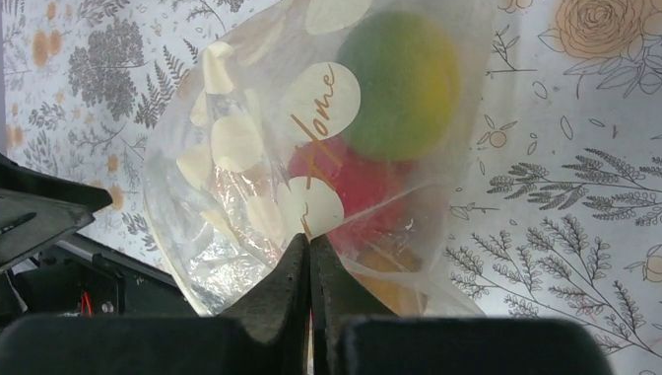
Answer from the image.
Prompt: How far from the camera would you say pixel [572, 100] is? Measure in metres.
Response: 0.228 metres

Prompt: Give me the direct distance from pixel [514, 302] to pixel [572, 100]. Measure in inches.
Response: 4.6 inches

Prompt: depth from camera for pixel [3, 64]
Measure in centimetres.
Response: 62.8 centimetres

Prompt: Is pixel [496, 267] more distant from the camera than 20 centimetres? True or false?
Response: true

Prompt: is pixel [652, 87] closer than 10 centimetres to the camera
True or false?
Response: false

